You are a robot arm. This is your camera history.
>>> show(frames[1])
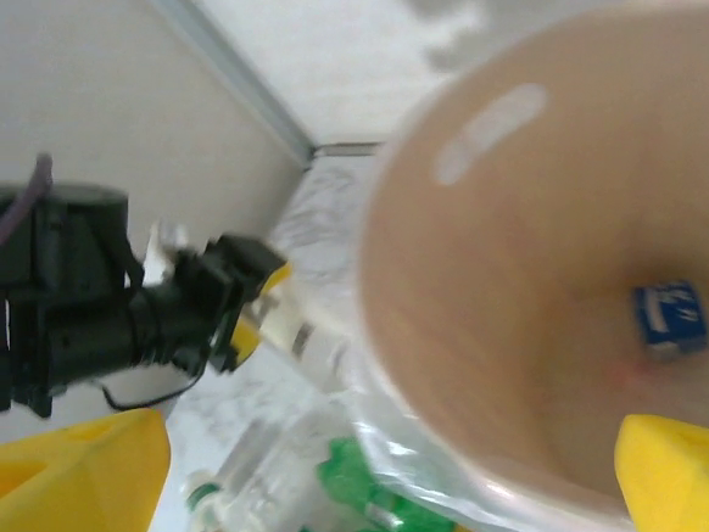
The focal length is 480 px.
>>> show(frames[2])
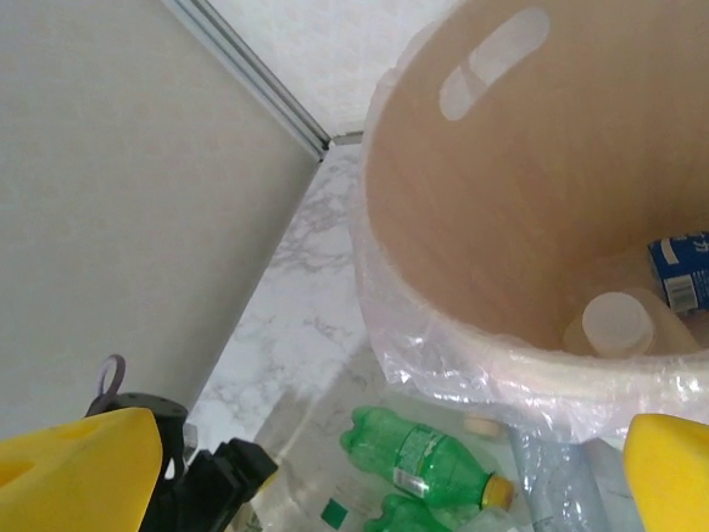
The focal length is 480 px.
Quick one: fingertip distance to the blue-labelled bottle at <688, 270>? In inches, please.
14.1 inches
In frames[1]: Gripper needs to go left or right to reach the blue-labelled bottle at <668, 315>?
right
